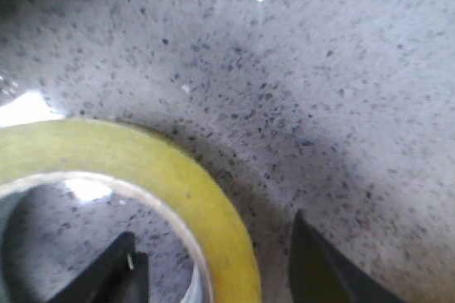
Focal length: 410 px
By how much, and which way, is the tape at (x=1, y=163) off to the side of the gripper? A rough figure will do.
left 6 centimetres
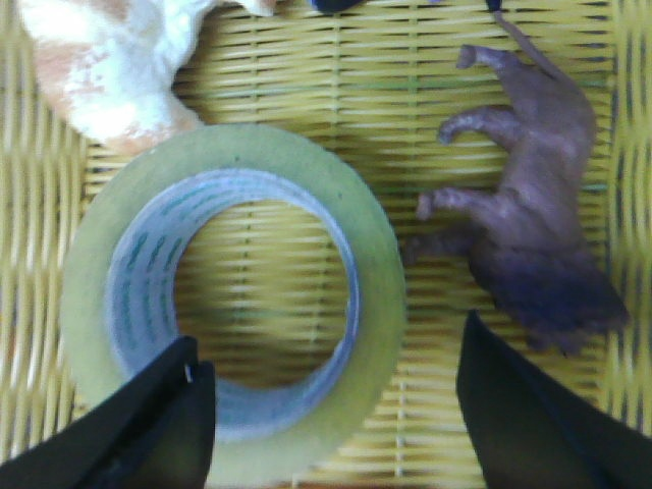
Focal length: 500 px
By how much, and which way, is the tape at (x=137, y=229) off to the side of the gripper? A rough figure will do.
left 6 centimetres
